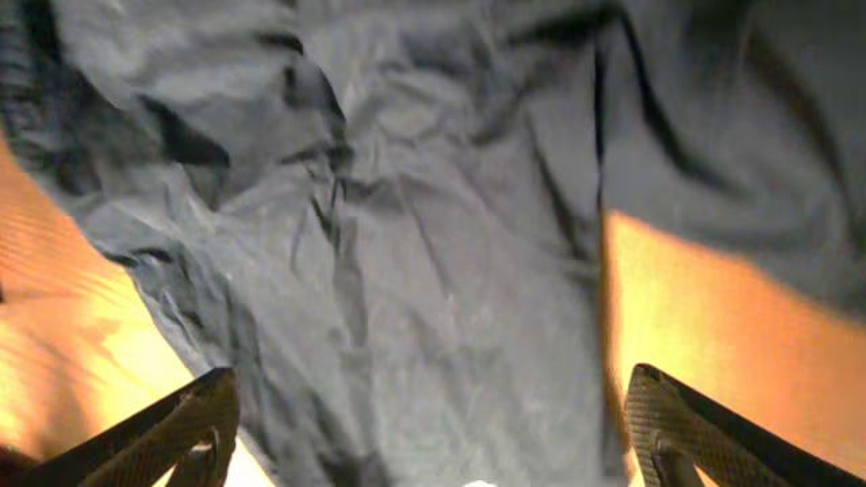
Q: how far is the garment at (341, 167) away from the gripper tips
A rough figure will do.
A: around 18 cm
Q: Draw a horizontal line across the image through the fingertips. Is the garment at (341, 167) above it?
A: yes
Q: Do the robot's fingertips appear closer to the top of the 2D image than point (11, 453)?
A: yes
